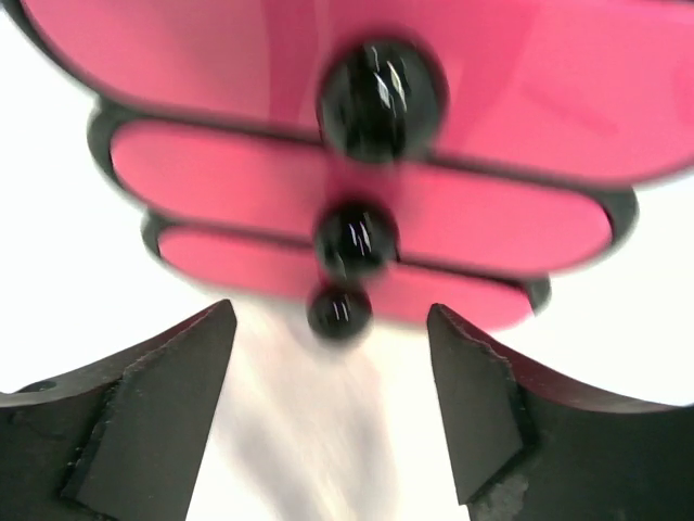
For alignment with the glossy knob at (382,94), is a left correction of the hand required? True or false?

false

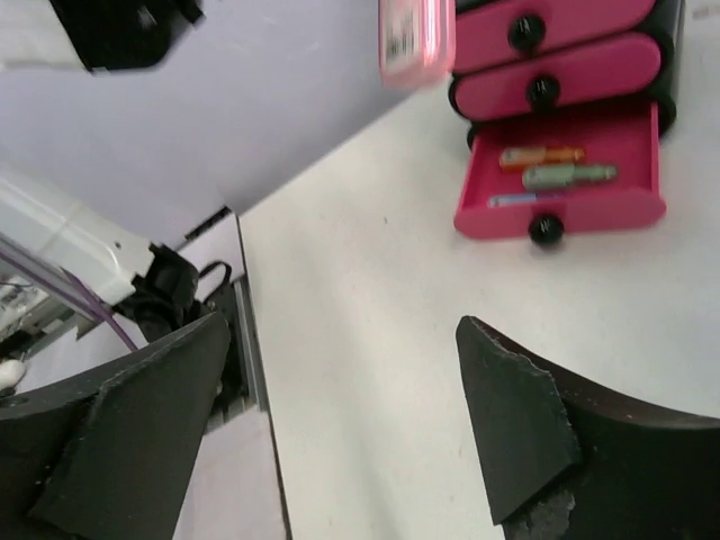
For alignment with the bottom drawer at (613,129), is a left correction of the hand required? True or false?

false

